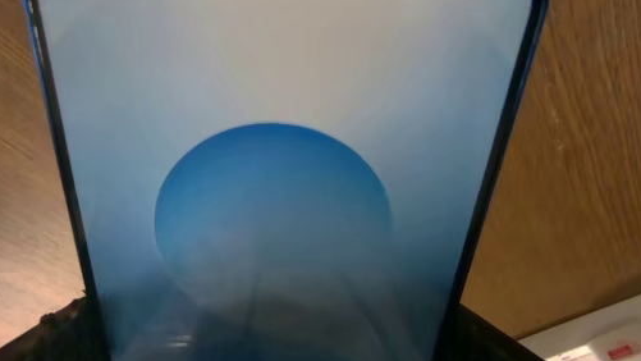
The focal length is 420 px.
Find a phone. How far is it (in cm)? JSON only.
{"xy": [283, 81], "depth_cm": 6.5}
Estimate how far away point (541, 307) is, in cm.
37.6
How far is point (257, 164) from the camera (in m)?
0.071
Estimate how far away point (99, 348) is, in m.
0.094
